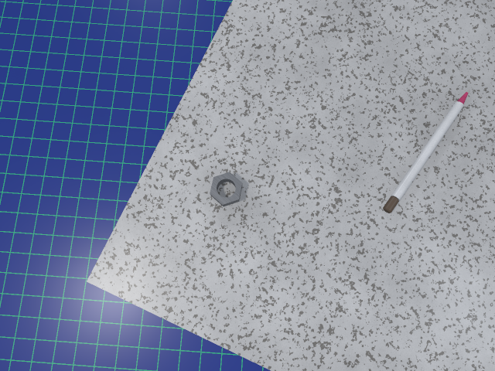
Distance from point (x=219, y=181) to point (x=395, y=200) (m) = 0.155
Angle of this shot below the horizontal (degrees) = 79
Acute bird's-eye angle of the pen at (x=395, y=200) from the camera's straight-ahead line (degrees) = 35
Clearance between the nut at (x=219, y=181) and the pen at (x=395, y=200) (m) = 0.126
